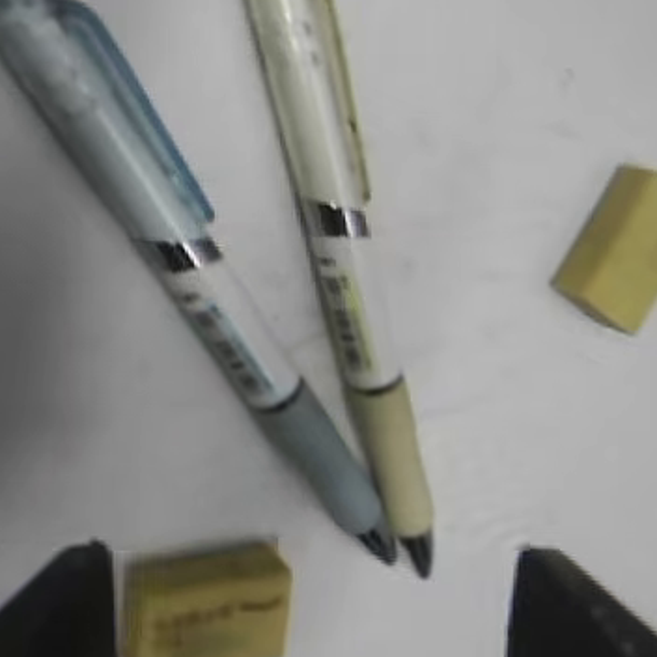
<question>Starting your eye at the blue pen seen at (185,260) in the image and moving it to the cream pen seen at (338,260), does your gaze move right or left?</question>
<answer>right</answer>
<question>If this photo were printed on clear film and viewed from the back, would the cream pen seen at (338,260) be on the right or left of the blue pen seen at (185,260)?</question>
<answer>left</answer>
